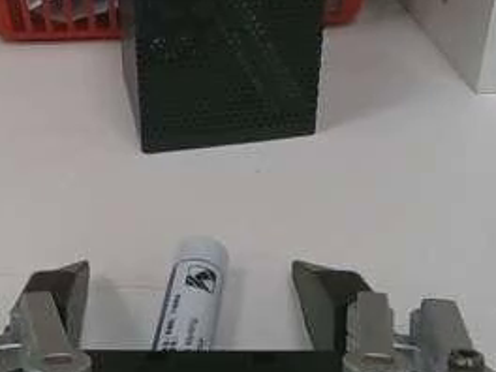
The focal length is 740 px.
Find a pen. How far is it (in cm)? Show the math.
Position in the image: (186, 292)
Edges: (165, 290), (220, 303)
Span in pixels = √((220 − 165)² + (303 − 290)²) = 57 px
True span ≈ 1.6 cm
Distance from the camera = focal length × true span / span in pixels = 740 × 1.6 / 57 = 20.8 cm
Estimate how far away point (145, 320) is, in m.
0.219
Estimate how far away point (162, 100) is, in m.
0.282
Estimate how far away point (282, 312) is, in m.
0.218
